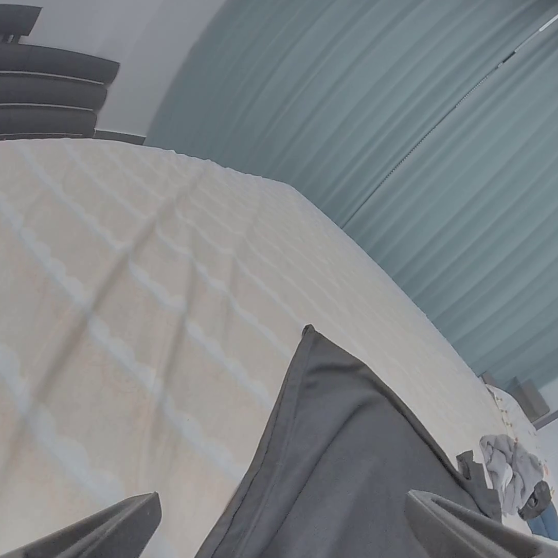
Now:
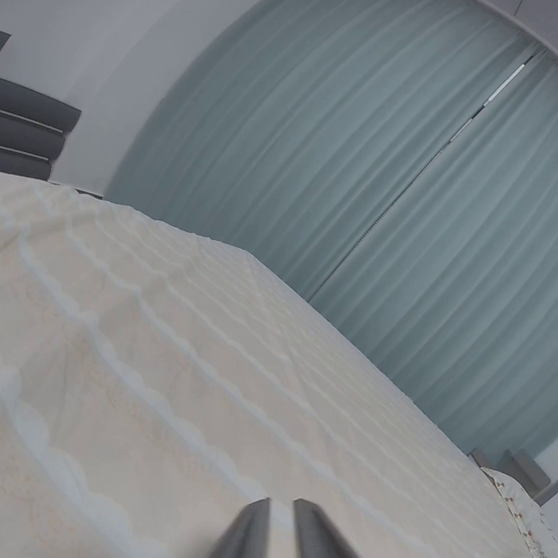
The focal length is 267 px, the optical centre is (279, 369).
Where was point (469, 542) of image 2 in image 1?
[440, 393]
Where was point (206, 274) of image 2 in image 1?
[272, 209]
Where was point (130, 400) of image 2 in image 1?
[266, 265]
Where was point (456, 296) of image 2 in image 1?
[475, 230]
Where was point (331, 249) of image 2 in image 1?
[363, 181]
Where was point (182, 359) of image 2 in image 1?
[277, 254]
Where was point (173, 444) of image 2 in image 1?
[283, 281]
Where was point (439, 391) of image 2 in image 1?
[455, 314]
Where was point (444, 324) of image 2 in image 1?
[463, 254]
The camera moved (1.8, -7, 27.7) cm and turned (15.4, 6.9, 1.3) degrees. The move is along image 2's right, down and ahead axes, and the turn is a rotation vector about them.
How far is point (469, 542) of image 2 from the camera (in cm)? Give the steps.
In image 1: (440, 393)
Lens distortion: too large to triangulate
Depth ≈ 33.3 cm
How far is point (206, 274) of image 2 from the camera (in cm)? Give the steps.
In image 1: (272, 209)
Lens distortion: too large to triangulate
Depth ≈ 43.9 cm
